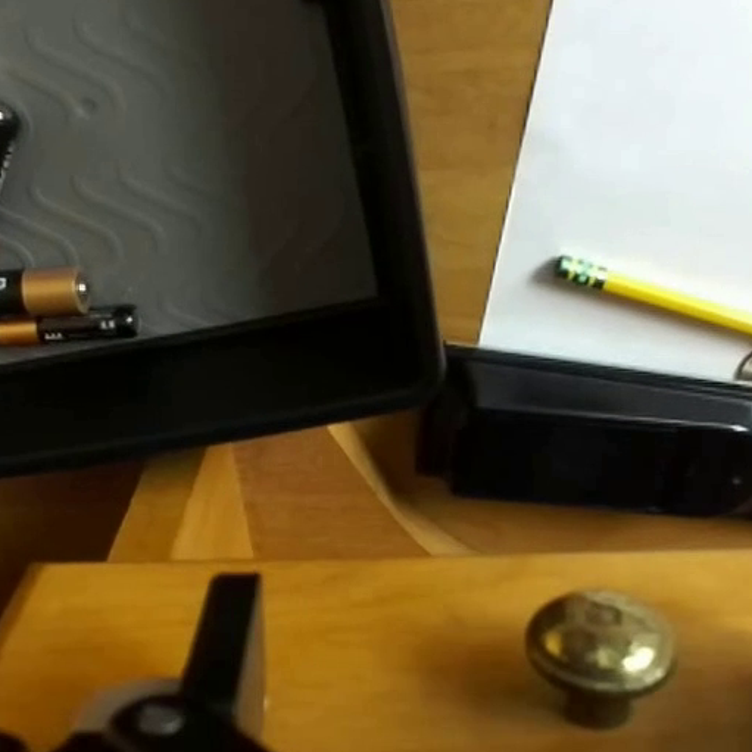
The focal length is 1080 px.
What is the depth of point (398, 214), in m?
0.271
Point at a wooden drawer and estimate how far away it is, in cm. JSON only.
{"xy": [437, 735], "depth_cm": 15.8}
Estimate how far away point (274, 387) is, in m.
0.300
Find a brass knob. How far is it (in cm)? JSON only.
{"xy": [604, 645], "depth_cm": 15.3}
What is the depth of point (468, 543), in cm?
38.1
